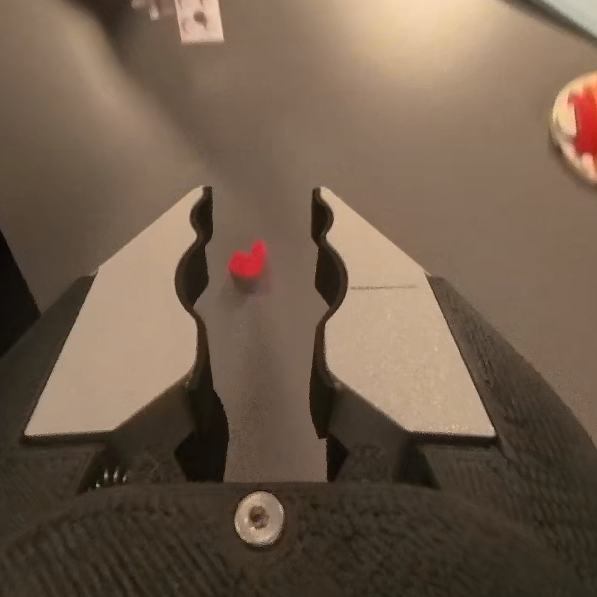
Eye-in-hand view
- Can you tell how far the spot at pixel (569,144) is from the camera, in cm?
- 19.7 centimeters
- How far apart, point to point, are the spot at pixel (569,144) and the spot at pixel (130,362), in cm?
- 21.5 centimeters
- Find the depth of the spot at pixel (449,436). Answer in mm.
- 70 millimeters
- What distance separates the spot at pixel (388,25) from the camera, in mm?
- 209 millimeters
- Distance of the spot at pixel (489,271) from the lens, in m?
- 0.189 meters
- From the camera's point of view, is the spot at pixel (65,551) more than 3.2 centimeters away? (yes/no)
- yes
